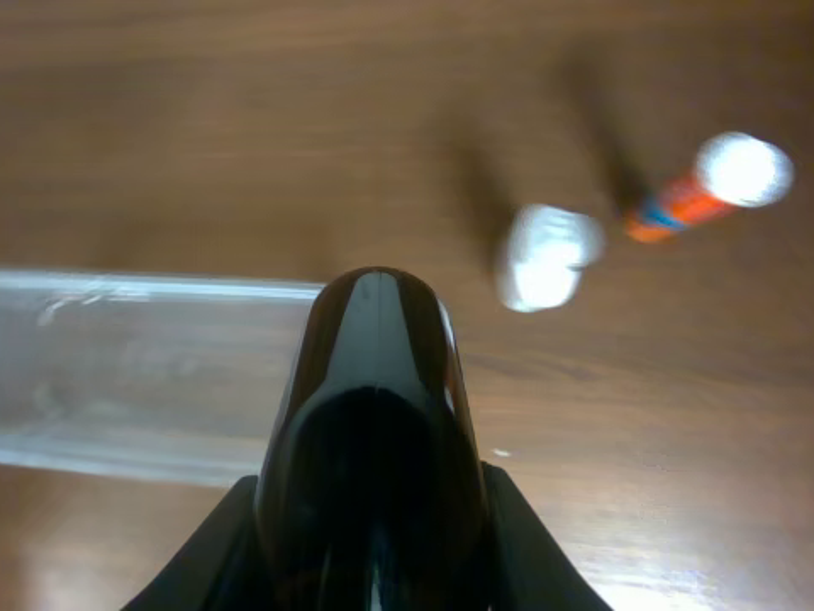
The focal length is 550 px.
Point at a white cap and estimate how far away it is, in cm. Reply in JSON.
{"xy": [745, 168], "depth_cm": 28.3}
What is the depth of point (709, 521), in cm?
40.1
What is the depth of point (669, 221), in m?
0.36
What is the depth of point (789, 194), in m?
0.40
